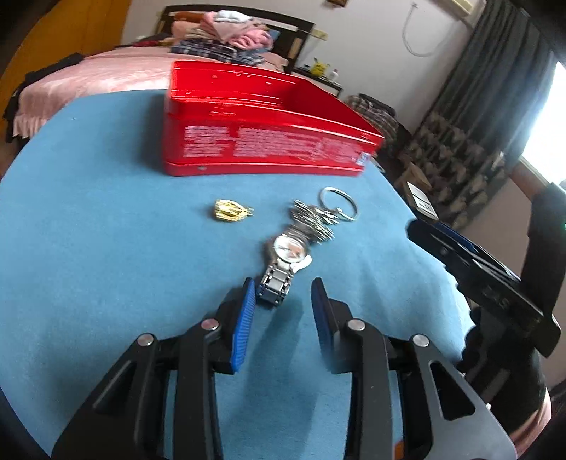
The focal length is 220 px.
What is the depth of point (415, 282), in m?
0.185
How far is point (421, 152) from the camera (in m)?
1.643
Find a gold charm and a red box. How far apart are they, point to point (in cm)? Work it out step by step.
Gold charm: at (226, 210), depth ≈ 15.6 cm
Red box: at (230, 119), depth ≈ 14.6 cm
Offset in the image plane ≈ 7.0 cm
Depth offset = 15.6 - 14.6 = 1.0 cm
Total distance = √(offset in the image plane² + depth offset²) = √(7.0² + 1.0²) = 7.1 cm
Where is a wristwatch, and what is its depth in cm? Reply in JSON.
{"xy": [287, 251], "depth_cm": 14.8}
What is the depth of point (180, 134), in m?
0.139
